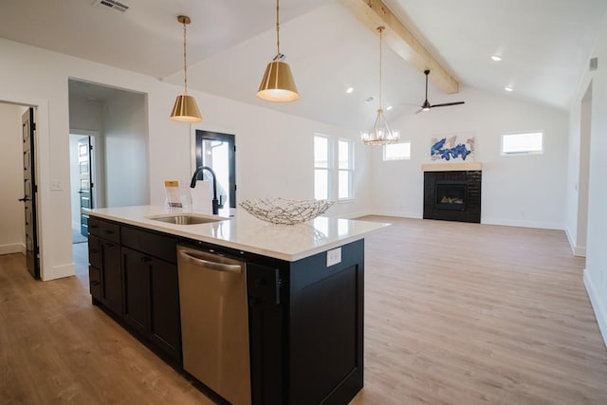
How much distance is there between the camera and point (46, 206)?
3.62m

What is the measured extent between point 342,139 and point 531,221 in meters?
4.93

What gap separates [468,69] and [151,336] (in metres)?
6.84

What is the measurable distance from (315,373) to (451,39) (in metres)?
5.12

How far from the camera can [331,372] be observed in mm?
1495

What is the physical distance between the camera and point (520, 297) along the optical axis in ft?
9.82

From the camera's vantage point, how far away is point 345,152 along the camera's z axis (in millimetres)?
8812

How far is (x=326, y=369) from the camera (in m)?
1.46

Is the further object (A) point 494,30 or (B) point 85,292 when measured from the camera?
(A) point 494,30

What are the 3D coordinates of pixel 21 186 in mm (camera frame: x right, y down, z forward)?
(-4524, -259, 4930)

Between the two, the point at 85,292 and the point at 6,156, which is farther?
the point at 6,156

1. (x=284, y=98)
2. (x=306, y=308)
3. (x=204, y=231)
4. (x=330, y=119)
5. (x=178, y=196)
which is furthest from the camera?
(x=330, y=119)

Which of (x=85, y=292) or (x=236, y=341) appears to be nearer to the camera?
(x=236, y=341)

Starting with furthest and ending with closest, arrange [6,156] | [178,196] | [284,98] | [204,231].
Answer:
[6,156] → [178,196] → [284,98] → [204,231]

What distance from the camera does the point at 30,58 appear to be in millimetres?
3430

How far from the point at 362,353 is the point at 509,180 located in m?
7.38

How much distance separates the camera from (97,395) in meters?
1.69

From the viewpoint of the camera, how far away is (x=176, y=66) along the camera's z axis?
4.06 metres

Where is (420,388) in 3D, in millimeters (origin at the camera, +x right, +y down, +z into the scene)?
(660, 1048, 1733)

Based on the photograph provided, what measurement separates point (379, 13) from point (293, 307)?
4.19 meters

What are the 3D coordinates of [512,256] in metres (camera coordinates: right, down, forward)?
(3.07, 0.79, 4.52)

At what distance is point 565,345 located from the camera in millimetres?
2145

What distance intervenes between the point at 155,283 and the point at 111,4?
2464mm
